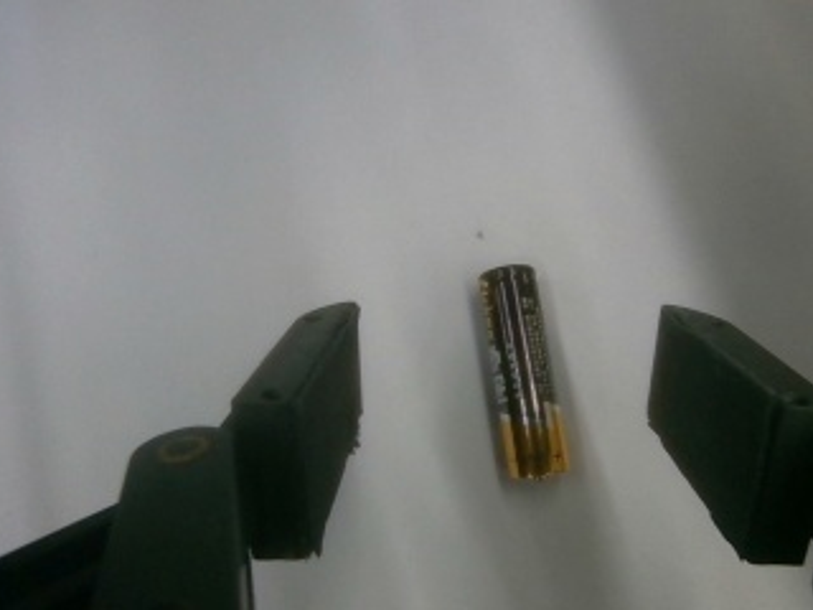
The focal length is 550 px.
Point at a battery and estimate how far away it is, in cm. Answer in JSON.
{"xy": [522, 372], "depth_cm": 12.4}
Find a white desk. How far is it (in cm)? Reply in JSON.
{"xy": [110, 153], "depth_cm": 14.6}
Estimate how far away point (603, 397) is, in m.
0.136
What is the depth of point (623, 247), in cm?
14.4
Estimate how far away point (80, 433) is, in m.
0.132
